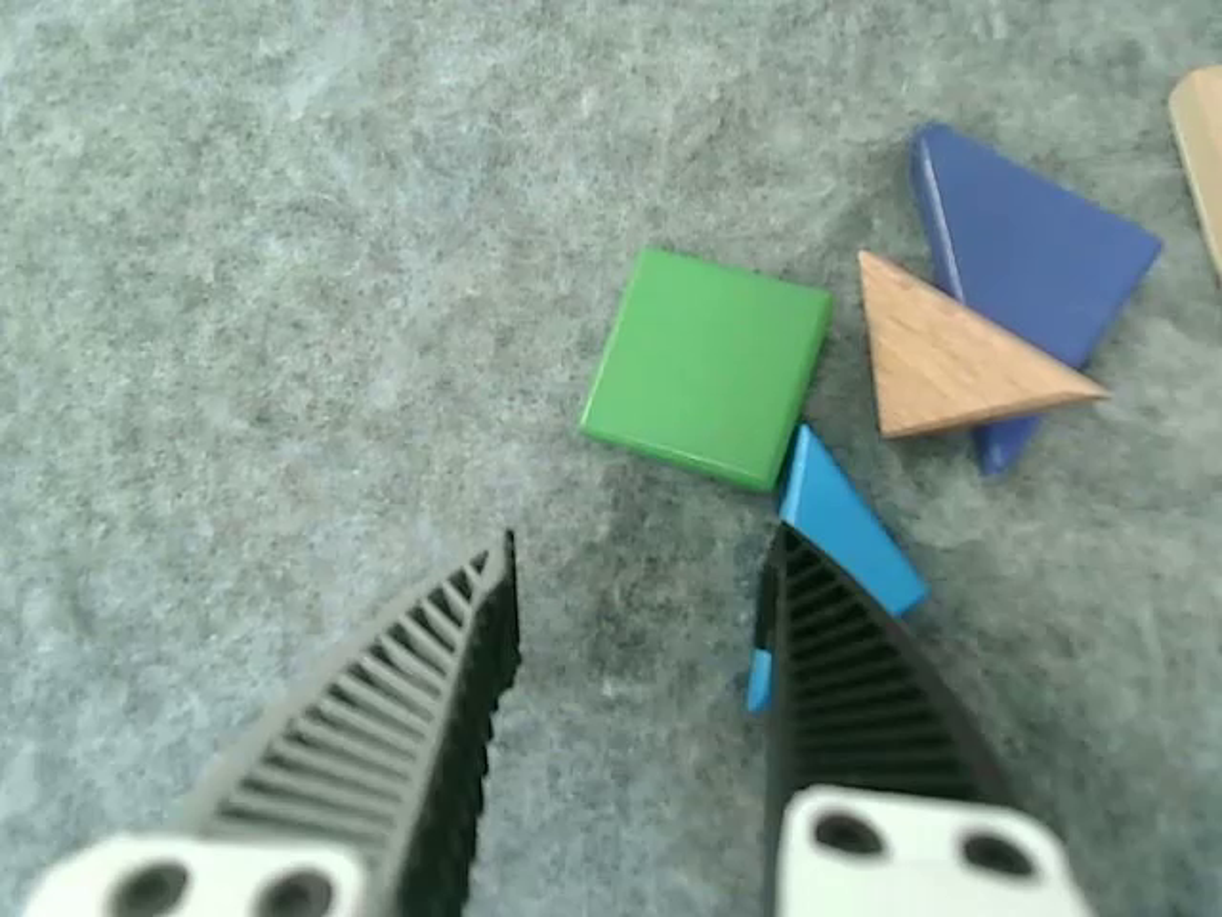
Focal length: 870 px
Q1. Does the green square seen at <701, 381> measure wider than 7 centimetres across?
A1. No.

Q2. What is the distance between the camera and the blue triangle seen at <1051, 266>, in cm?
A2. 13.5 centimetres.

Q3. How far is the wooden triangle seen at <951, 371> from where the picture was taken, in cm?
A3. 12.7 centimetres.

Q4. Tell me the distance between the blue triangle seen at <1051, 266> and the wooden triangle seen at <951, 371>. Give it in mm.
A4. 27 millimetres.

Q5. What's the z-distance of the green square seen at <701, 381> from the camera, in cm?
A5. 13.6 centimetres.

